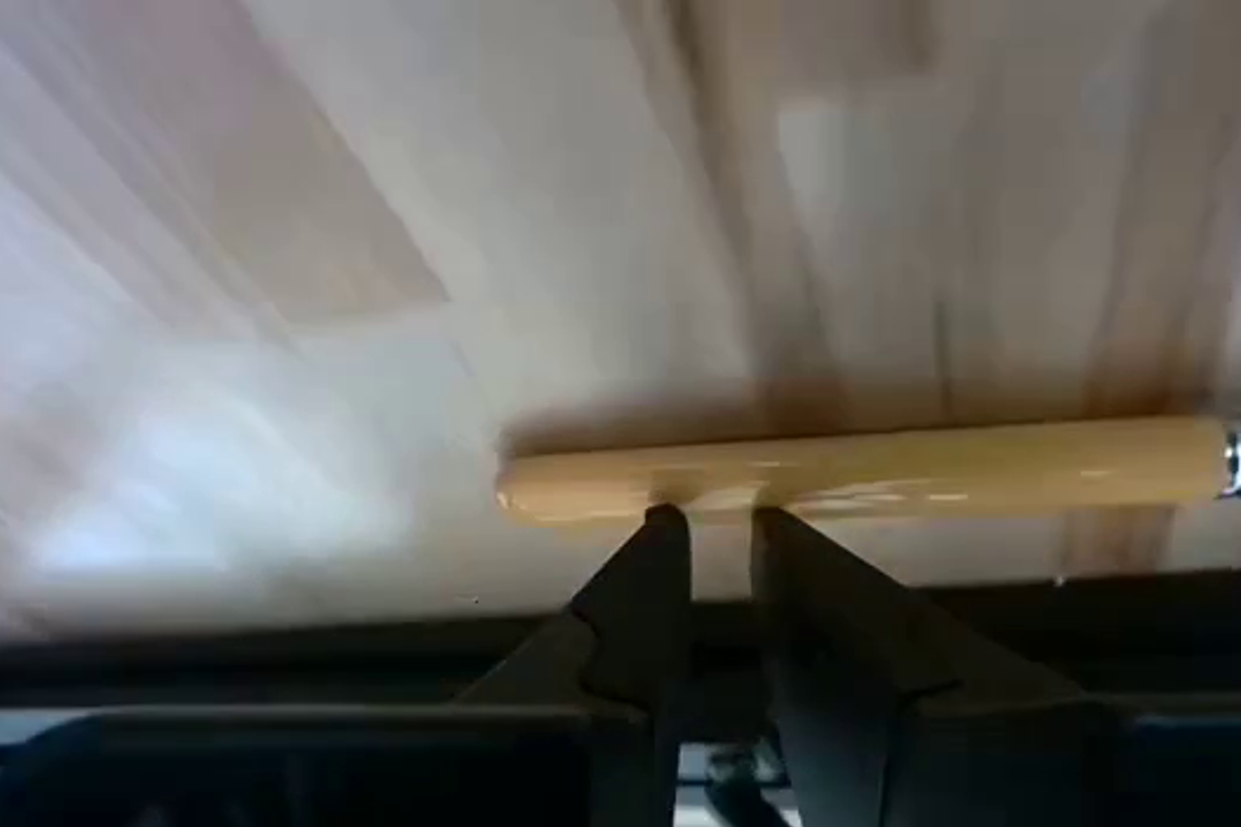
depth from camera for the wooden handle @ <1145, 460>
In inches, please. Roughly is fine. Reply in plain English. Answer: 4 in from the camera.
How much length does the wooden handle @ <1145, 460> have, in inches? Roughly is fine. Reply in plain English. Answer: About 4 in.
